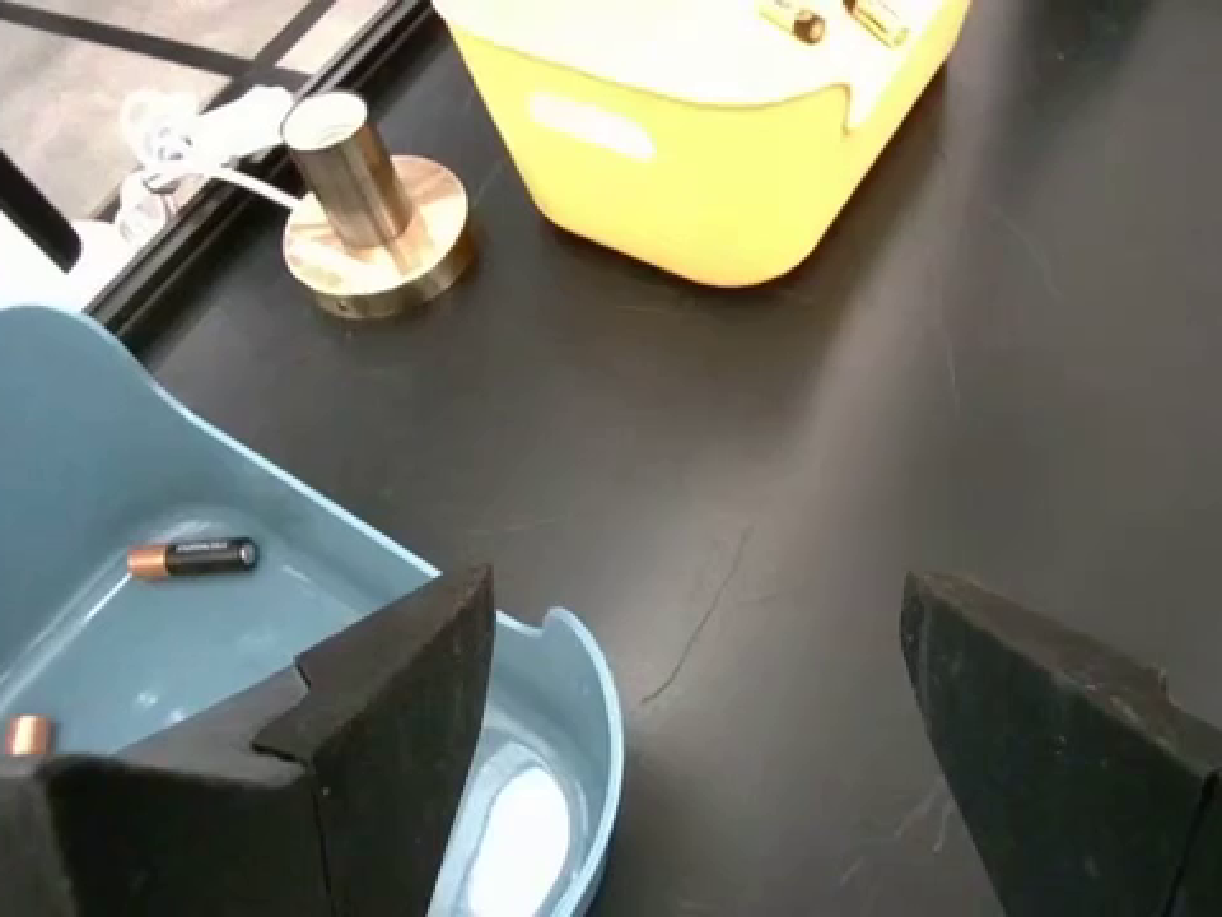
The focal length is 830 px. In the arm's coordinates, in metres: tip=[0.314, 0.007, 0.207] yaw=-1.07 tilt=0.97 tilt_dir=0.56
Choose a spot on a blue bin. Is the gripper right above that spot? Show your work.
Blue bin: at (85, 459)
Going straight down, the gripper lands at: (712, 882)
Offset right in the image ≈ -0.244 m
Offset up in the image ≈ 0.147 m
Image right, in the arm's axes = (cos(yaw), sin(yaw)) = (cos(-1.07), sin(-1.07)) = (0.480, -0.877)
Image up, in the arm's axes = (-sin(yaw), cos(yaw)) = (0.877, 0.480)
Move = offset right × image right + offset up × image up = -0.244 × (0.480, -0.877) + 0.147 × (0.877, 0.480) = (0.012, 0.285) m
New position = tip + move = (0.314, 0.007) + (0.012, 0.285) = (0.326, 0.292) m
Distance to move = √(0.012² + 0.285²) = 0.285 m
Lined up (within 0.02 m)? 0.285 ≥ 0.02, so no
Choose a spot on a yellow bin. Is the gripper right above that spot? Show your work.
Yellow bin: at (693, 128)
Going straight down, the gripper lands at: (712, 882)
Offset right in the image ≈ 0.010 m (measured parallel to the ground, though from here the point appears left of the landing spot)
Offset up in the image ≈ 0.259 m
Image right, in the arm's axes = (cos(yaw), sin(yaw)) = (cos(-1.07), sin(-1.07)) = (0.480, -0.877)
Image up, in the arm's axes = (-sin(yaw), cos(yaw)) = (0.877, 0.480)
Move = offset right × image right + offset up × image up = 0.010 × (0.480, -0.877) + 0.259 × (0.877, 0.480) = (0.232, 0.116) m
New position = tip + move = (0.314, 0.007) + (0.232, 0.116) = (0.546, 0.123) m
Distance to move = √(0.232² + 0.116²) = 0.259 m
Lined up (within 0.02 m)? 0.259 ≥ 0.02, so no
